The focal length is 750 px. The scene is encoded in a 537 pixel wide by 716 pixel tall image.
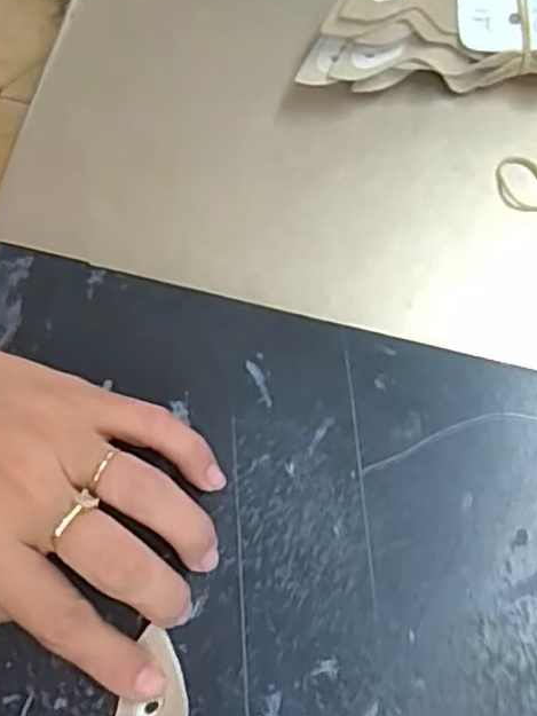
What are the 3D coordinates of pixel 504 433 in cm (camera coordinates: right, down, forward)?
(9.2, 2.9, 28.8)

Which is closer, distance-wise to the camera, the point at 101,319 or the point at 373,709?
the point at 373,709

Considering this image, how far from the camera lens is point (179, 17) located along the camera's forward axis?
376 millimetres

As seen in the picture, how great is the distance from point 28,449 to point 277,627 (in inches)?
4.26

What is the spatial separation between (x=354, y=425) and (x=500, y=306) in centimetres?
9.1

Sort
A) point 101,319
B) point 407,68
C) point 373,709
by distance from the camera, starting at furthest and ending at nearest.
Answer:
point 407,68, point 101,319, point 373,709

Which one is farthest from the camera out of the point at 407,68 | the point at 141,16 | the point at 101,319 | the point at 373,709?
the point at 141,16

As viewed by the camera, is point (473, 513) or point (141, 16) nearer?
point (473, 513)

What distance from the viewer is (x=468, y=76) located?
0.35 metres

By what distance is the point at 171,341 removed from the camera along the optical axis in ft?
1.00

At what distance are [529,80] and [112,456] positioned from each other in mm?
265

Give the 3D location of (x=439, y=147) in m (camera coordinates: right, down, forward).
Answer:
(0.081, -0.099, 0.352)

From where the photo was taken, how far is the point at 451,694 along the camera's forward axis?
0.26 m

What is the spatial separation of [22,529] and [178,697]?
0.265ft

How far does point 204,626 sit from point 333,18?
25.3 cm

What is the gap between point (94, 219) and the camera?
344 millimetres

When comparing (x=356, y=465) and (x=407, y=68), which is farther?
(x=407, y=68)

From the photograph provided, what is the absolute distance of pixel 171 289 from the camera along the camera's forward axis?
1.023 feet

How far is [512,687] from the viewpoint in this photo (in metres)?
0.26

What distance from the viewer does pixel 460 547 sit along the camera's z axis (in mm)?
277

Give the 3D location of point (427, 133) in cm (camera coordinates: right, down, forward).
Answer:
(7.6, -10.7, 35.4)

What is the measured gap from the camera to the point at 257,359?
0.986ft
